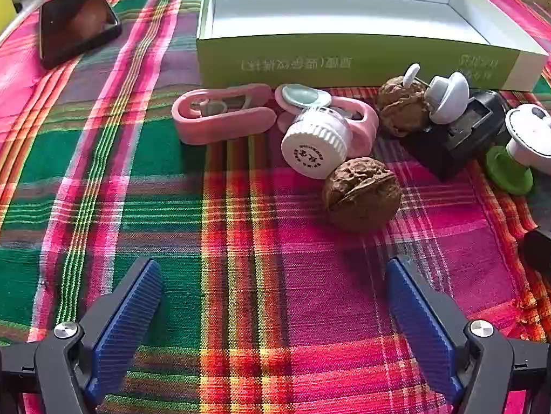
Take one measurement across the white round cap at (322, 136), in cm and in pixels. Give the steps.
Actual size ≈ 3.0 cm
Opposite edges: (294, 170), (340, 115)
Apparent size = √((340 − 294)² + (170 − 115)²) = 72 px
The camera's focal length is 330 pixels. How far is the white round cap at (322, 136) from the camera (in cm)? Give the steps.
Distance from the camera = focal length × actual size ÷ apparent size = 330 × 3.0 ÷ 72 = 13.8 cm
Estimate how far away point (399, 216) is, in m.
0.133
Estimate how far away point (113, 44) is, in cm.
22.7
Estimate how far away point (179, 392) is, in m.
0.090
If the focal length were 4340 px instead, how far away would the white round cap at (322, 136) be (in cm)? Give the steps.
Distance from the camera = focal length × actual size ÷ apparent size = 4340 × 3.0 ÷ 72 = 180.8 cm
